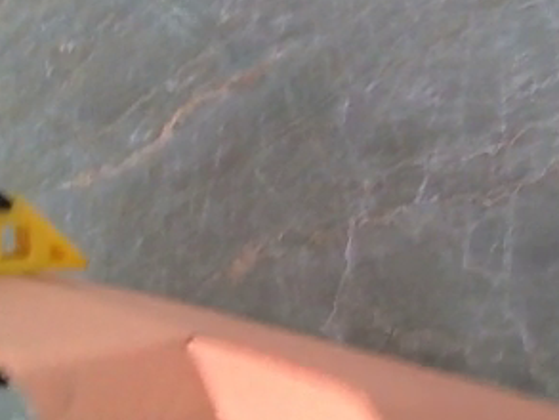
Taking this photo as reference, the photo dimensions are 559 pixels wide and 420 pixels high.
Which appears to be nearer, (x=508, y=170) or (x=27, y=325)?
(x=27, y=325)

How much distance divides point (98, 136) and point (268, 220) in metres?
0.176

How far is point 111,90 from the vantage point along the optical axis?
473 mm

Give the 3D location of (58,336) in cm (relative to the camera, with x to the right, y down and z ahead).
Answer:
(-4.6, 2.7, 16.7)

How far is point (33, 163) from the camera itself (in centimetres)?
51.3

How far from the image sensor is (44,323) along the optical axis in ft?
0.588

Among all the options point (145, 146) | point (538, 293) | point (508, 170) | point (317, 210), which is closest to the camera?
point (538, 293)

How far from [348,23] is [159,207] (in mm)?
134

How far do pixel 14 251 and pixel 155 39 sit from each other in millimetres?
230

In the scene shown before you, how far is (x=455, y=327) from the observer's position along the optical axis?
0.790ft

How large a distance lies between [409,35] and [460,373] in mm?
144

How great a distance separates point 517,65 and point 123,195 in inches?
9.34

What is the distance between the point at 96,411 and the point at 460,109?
0.176 metres

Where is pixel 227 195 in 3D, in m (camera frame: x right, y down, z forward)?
(-0.023, -0.006, 0.354)

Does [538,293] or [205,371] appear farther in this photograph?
[538,293]

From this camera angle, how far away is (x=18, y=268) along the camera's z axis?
24.8 cm

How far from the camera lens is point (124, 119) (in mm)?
449

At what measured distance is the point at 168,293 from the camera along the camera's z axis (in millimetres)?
361

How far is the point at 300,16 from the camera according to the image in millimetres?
364

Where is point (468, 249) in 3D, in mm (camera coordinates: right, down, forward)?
(64, 13, 248)

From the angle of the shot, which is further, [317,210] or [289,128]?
[289,128]

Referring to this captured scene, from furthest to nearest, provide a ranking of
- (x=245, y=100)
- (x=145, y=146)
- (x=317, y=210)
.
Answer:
(x=145, y=146) → (x=245, y=100) → (x=317, y=210)

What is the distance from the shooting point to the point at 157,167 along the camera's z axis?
0.406 m
